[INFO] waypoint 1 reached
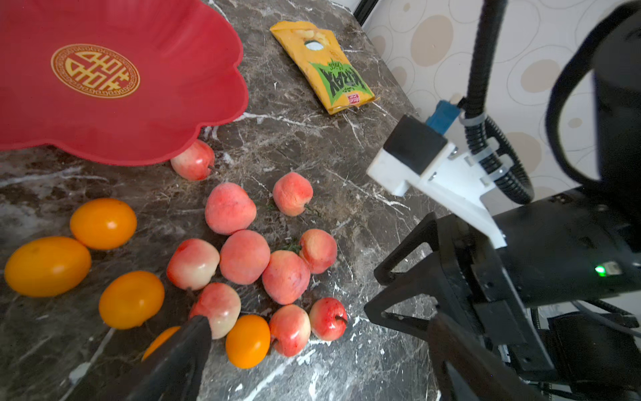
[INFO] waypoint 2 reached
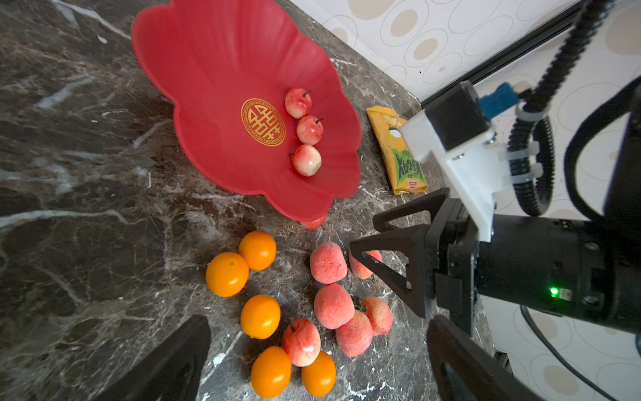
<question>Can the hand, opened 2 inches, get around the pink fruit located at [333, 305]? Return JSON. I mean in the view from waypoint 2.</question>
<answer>{"answer": true}</answer>
